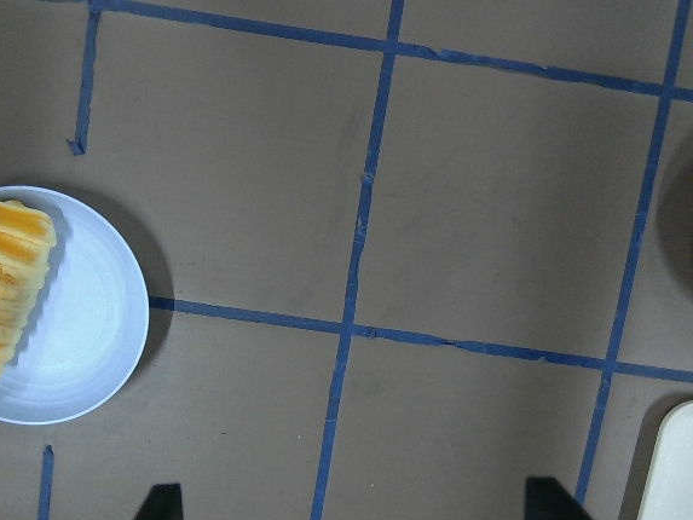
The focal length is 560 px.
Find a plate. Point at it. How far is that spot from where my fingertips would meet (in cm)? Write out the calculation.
Where the fingertips would meet: pixel (349, 492), depth ~ 16.0 cm
Plate: pixel (79, 351), depth ~ 49.6 cm
Ahead = object depth - fingertip depth = 49.6 - 16.0 = 33.6 cm
Right of the fingertips ~ -21.4 cm
Down from the fingertips ~ -0.4 cm
Total distance = sqrt(ahead**2 + right**2 + down**2) = sqrt(33.6**2 + (-21.4)**2 + (-0.4)**2) = 39.8 cm
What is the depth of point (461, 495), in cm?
51.9
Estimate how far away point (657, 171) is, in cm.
48.4
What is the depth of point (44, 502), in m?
0.515
